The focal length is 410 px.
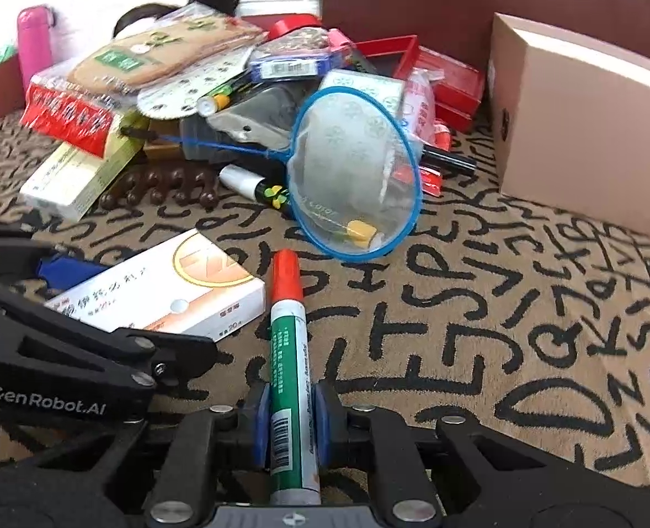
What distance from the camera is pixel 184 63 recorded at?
0.297 m

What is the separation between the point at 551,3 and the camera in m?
0.366

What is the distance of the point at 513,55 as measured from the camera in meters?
0.261

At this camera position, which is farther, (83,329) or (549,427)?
(549,427)

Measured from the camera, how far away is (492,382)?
158 millimetres

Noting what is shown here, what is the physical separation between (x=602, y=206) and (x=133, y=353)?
31.6 cm

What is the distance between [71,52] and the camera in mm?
573

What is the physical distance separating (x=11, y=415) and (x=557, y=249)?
0.921 feet

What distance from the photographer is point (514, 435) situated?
0.138m

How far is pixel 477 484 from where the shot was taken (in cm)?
6.1

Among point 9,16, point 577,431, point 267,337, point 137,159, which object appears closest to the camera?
point 577,431

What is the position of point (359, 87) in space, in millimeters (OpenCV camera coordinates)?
(21, -101, 220)

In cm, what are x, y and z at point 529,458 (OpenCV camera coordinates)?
(4.1, 3.7, 6.7)

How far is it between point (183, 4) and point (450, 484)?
0.649m

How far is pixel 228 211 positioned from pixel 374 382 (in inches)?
6.24

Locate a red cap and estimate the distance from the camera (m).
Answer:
(287, 277), 0.189 m

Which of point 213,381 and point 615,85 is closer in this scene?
point 213,381

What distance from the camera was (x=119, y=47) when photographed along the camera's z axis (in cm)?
27.8
